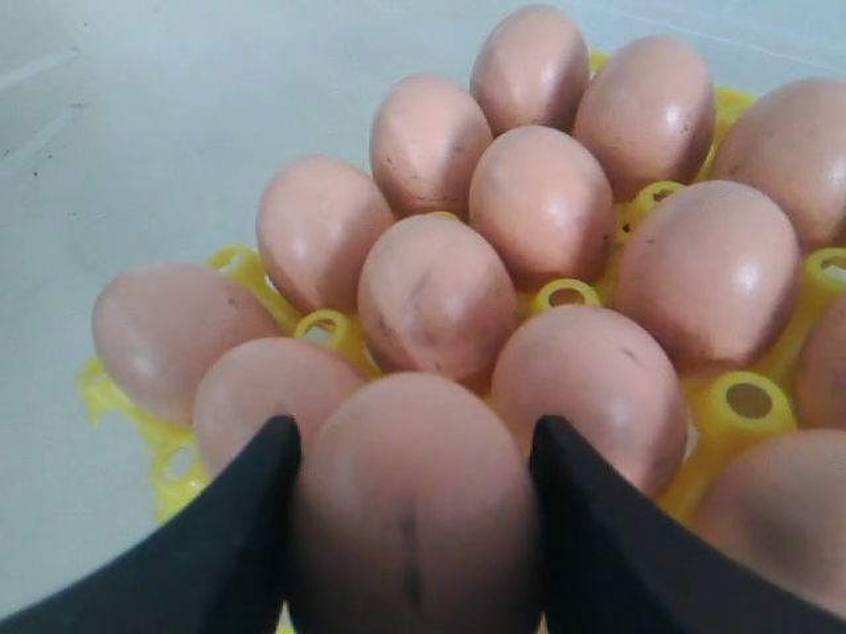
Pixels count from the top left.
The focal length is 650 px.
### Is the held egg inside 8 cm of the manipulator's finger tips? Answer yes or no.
yes

